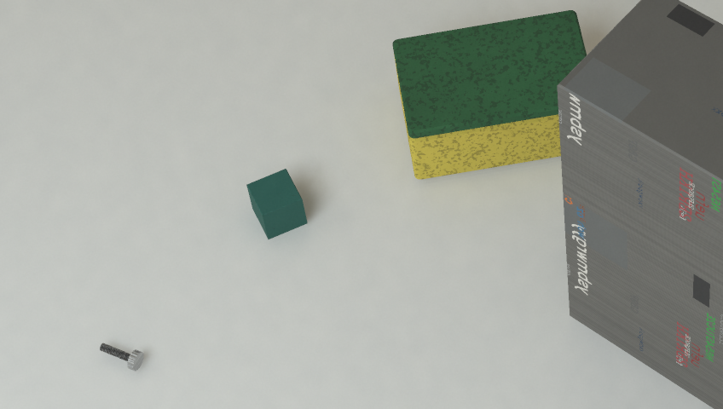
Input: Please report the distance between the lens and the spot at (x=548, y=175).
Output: 108.1 centimetres.
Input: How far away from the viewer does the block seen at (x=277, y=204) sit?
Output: 106.2 centimetres.
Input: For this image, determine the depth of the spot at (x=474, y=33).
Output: 108.5 centimetres.
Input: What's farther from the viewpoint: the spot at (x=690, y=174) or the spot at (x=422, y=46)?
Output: The spot at (x=422, y=46).
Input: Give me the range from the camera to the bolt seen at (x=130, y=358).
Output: 103.4 centimetres.
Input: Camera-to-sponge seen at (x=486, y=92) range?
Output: 106.3 centimetres.
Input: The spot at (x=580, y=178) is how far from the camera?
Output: 93.2 centimetres.
